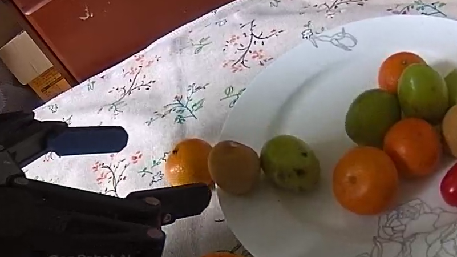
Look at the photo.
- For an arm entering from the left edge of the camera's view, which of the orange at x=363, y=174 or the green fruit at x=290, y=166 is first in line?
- the green fruit
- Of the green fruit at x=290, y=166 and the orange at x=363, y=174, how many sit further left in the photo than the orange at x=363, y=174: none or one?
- one
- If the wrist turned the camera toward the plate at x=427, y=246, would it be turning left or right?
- right
